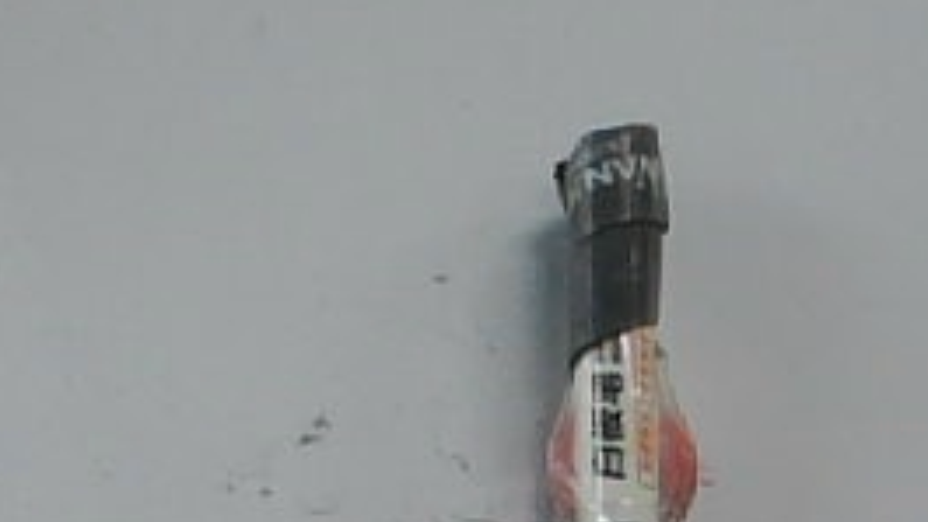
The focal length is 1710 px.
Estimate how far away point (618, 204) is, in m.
0.333
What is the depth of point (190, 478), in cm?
35.2
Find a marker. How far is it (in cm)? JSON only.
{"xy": [625, 453], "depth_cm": 32.4}
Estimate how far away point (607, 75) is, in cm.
37.0
